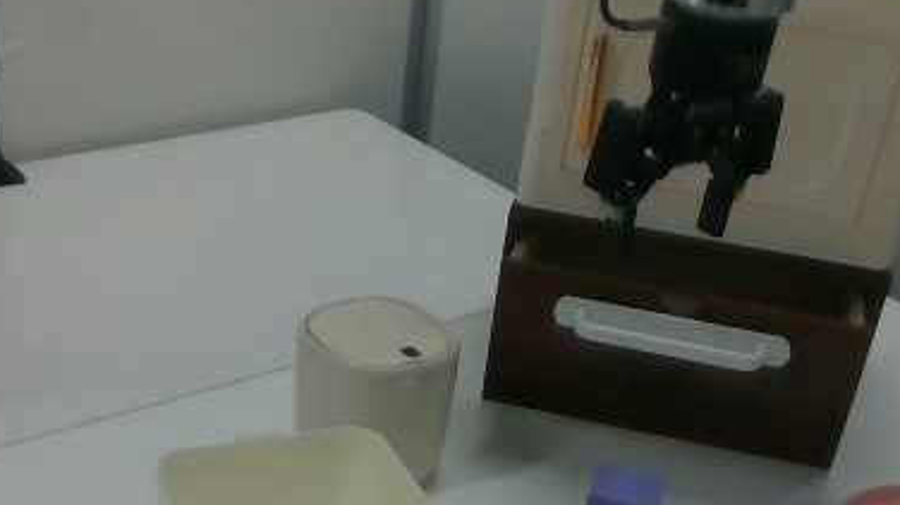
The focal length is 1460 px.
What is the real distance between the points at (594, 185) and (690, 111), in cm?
7.8
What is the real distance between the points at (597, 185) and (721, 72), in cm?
10.5
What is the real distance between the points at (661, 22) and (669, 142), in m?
0.076
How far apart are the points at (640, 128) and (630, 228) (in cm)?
7.4
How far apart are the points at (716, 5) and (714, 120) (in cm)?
9.5
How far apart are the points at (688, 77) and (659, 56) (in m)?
0.027
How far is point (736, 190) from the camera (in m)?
1.025
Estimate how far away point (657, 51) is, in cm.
94.6
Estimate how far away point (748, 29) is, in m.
0.921
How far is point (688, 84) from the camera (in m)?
0.932
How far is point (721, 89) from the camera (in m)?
0.929
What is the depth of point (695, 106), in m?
0.957
